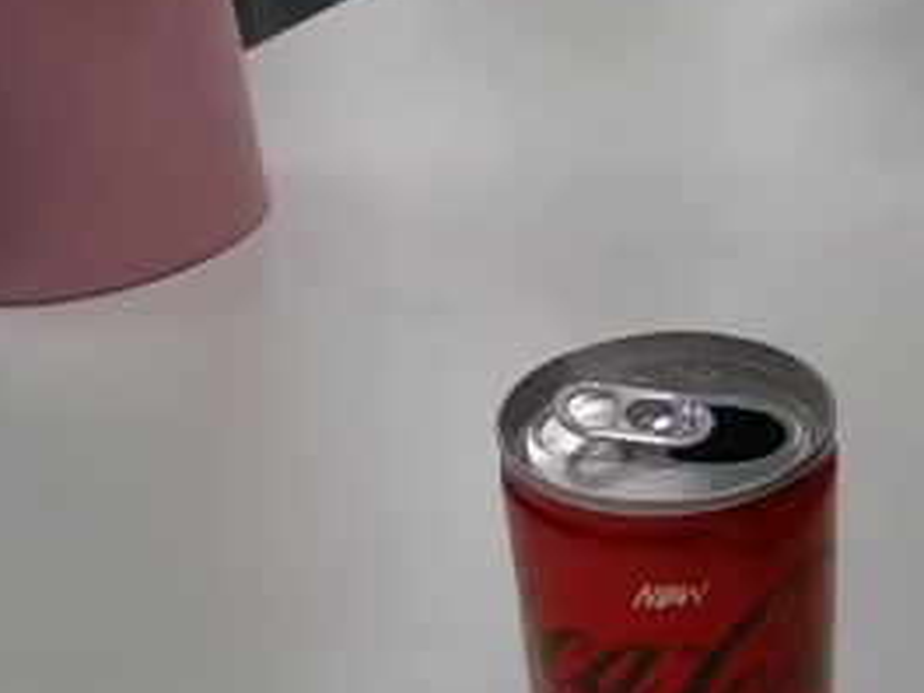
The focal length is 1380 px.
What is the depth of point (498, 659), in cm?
32.5
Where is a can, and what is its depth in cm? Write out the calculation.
Location: (684, 656)
Edges: (526, 652), (831, 652)
Span in the image = 831 - 526 = 305 px
Actual span ≈ 4.9 cm
Depth = focal length * actual span / span in the image = 1380 * 4.9 / 305 = 22.2 cm
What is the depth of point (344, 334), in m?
0.484
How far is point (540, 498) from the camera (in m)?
0.202
